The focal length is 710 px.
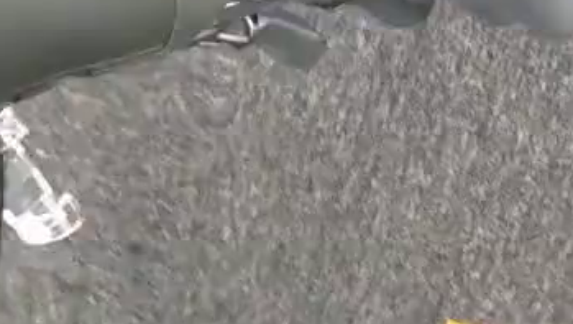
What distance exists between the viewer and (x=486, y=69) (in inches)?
18.75

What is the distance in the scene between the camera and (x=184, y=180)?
0.559 metres

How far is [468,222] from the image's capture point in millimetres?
464

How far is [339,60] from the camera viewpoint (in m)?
0.523

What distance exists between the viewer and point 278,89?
539 mm

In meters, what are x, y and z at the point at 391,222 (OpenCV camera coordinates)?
(0.074, 0.042, 0.486)

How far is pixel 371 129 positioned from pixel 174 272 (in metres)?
0.185

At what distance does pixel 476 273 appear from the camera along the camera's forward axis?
456mm

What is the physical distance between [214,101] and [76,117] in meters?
0.124

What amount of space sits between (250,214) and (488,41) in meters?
0.213

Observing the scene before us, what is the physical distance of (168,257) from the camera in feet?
1.816

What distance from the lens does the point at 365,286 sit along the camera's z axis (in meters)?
0.486

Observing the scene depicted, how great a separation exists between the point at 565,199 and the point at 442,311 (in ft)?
0.365

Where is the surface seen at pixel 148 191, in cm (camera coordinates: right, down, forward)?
(-10.3, 2.3, 57.0)

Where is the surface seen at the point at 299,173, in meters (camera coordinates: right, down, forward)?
(0.011, 0.009, 0.520)

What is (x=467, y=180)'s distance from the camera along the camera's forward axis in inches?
18.48

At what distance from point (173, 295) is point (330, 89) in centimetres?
19.4

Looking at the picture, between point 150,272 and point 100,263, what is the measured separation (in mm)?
45
